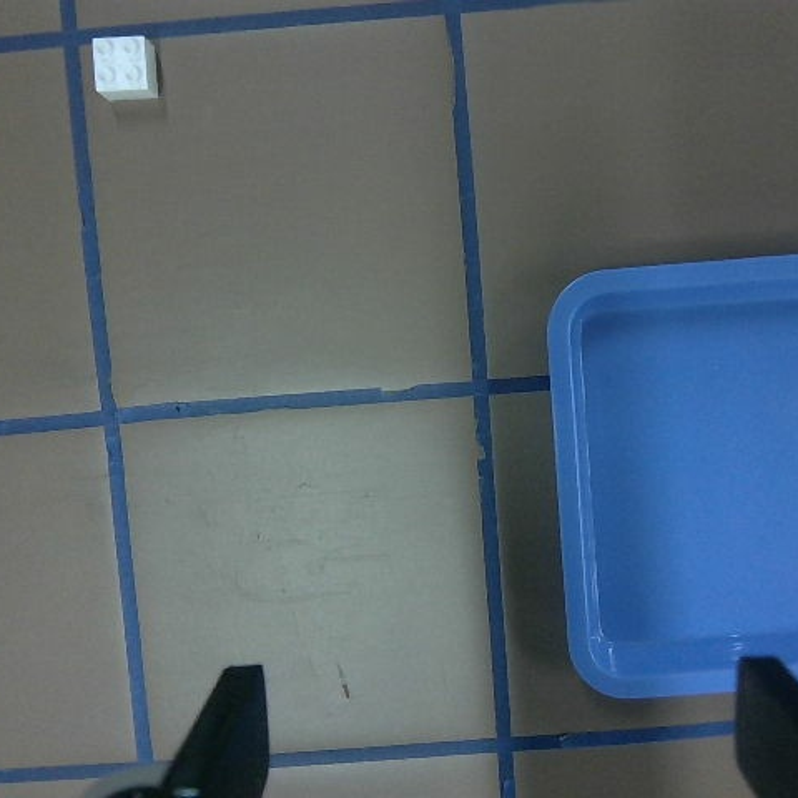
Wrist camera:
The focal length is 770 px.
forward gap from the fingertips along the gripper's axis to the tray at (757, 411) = 34 centimetres
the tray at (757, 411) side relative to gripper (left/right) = Right
